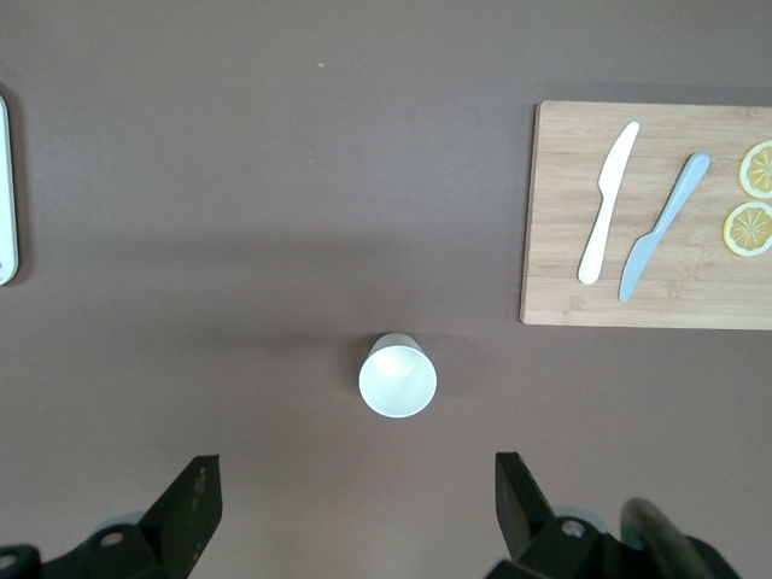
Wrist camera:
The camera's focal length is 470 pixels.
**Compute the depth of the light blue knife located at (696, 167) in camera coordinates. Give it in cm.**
Seen from the camera, the light blue knife located at (696, 167) lies at a depth of 49.8 cm.

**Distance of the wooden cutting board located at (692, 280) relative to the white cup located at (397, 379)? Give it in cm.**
distance from the white cup located at (397, 379) to the wooden cutting board located at (692, 280) is roughly 35.2 cm

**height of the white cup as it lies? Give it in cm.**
As it sits, the white cup is 6.9 cm tall.

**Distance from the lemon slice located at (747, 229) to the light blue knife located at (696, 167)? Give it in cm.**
distance from the light blue knife located at (696, 167) to the lemon slice located at (747, 229) is roughly 9.4 cm

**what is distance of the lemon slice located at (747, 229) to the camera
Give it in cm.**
The lemon slice located at (747, 229) has a depth from the camera of 51.3 cm.

